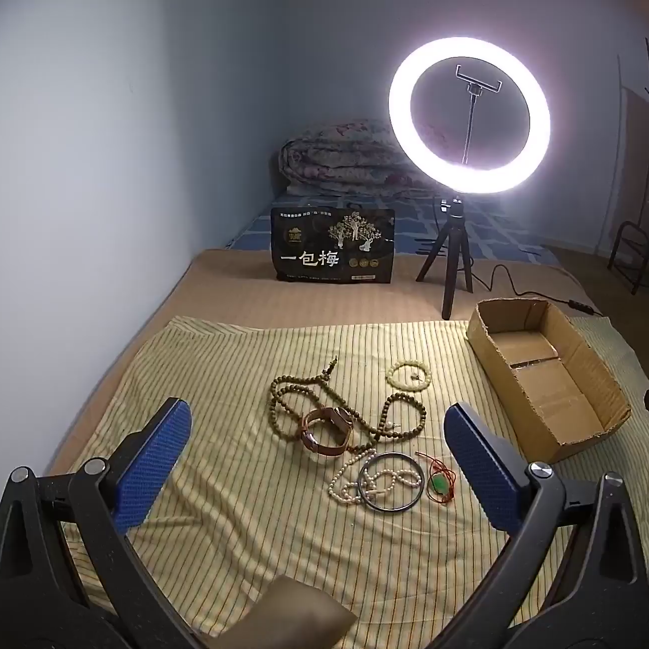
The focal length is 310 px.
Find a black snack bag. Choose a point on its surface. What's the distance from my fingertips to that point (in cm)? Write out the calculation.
Where the fingertips would meet: pixel (313, 395), depth ≈ 13.1 cm
Black snack bag: pixel (331, 245), depth ≈ 56.8 cm
Ahead = object depth - fingertip depth = 56.8 - 13.1 = 43.7 cm
Right of the fingertips ≈ 3.3 cm
Down from the fingertips ≈ -16.6 cm
Distance = √(ahead² + right² + down²) = √(43.7² + 3.3² + (-16.6)²) = 46.9 cm
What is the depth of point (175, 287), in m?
0.62
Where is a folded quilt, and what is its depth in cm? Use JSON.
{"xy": [338, 159], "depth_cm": 110.9}
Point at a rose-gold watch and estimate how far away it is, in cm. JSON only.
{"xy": [329, 431], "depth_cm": 33.5}
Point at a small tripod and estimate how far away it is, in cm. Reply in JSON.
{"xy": [451, 265], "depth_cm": 48.3}
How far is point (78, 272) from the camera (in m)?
0.35
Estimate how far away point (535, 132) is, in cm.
30.3
